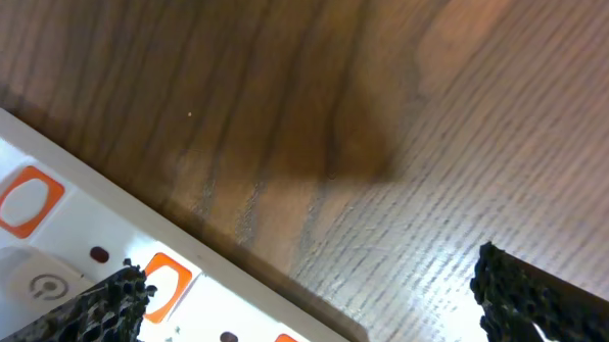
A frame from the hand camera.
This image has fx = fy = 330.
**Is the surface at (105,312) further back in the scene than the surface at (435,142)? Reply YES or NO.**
NO.

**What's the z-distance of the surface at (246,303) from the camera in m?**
0.122 metres or so.

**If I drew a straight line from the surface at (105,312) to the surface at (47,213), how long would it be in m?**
It's about 0.062 metres.

